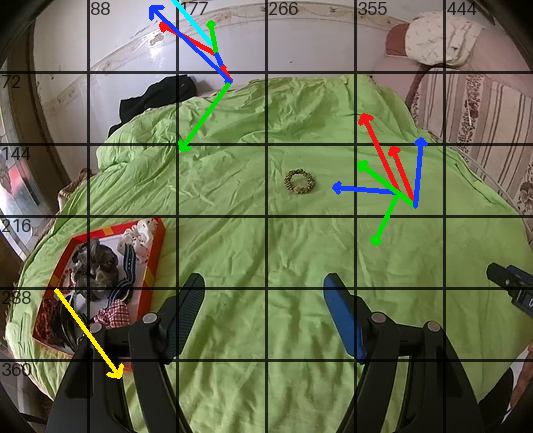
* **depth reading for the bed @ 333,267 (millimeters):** 249
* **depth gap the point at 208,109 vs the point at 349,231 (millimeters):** 244
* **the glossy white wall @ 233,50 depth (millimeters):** 613
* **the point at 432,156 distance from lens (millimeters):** 394
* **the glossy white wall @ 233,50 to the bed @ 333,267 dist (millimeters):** 876
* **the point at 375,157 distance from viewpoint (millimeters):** 439
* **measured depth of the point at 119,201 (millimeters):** 450
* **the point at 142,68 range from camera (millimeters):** 593
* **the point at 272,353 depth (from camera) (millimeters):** 175
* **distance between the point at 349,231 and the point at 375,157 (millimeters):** 275
